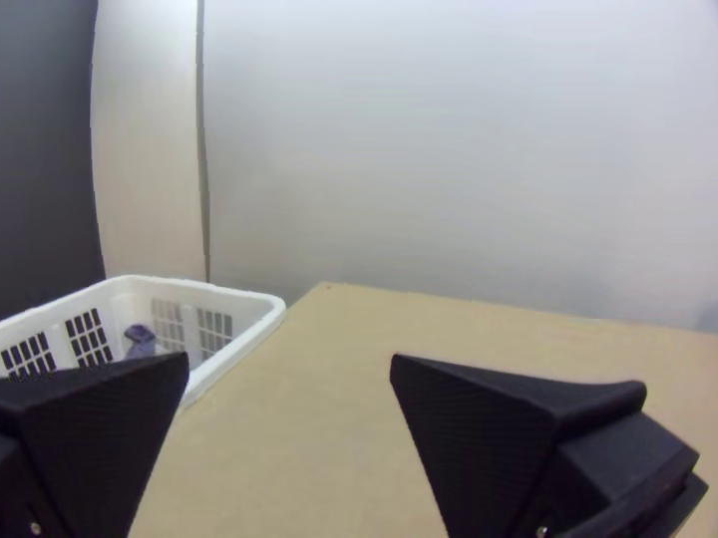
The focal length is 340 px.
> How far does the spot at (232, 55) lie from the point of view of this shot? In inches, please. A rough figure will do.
About 26 in
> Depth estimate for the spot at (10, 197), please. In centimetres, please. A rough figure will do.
About 55 cm
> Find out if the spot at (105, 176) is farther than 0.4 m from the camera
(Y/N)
Y
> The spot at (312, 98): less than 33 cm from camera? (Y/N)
N
